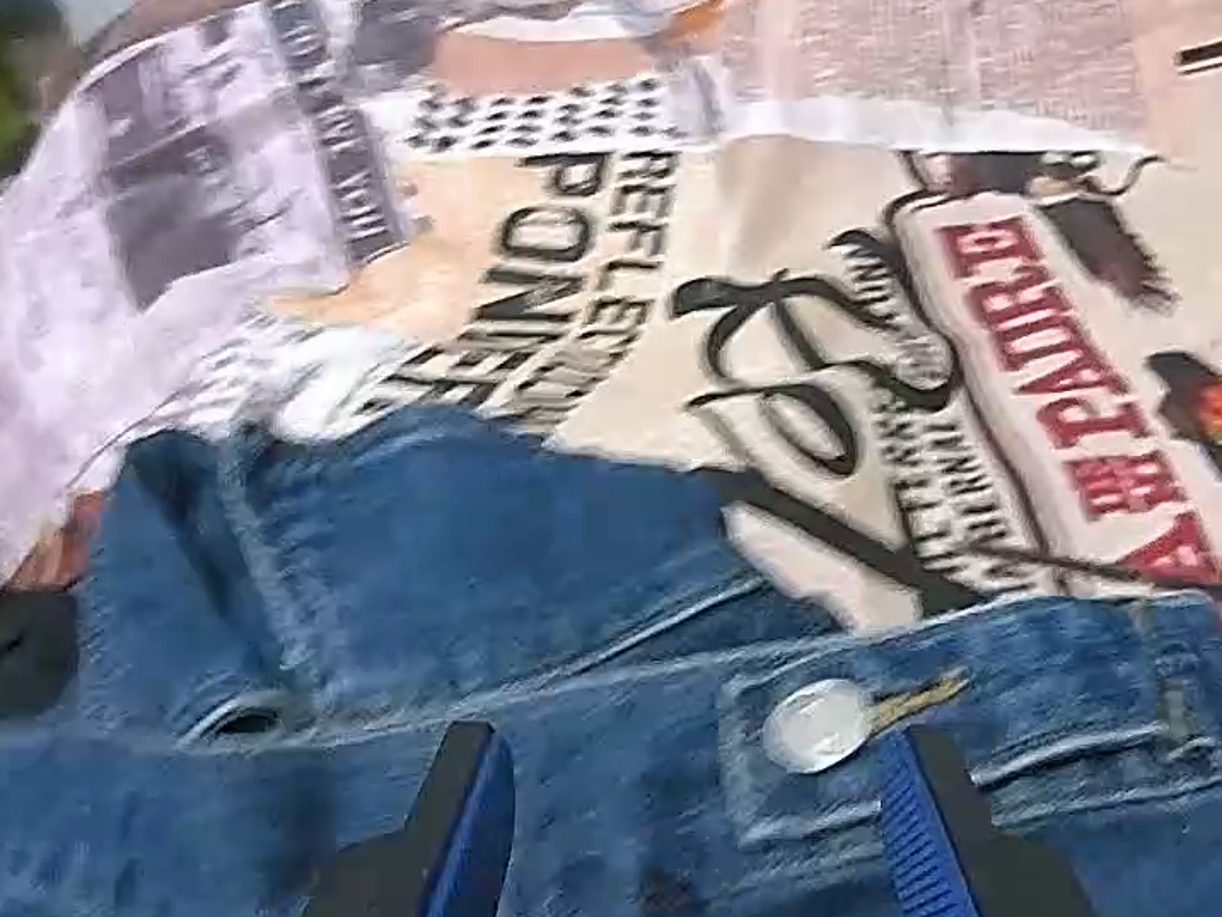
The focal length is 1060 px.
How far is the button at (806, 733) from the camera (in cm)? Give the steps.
True size ~ 1.9 cm
Opposite edges: (770, 755), (868, 696)
Size in the image = sqrt((868 - 770)**2 + (755 - 696)**2) = 114 px
Distance from the camera = focal length * true size / size in the image = 1060 * 1.9 / 114 = 17.7 cm
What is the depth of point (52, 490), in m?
0.397
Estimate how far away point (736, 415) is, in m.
0.306
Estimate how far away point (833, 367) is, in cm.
34.0
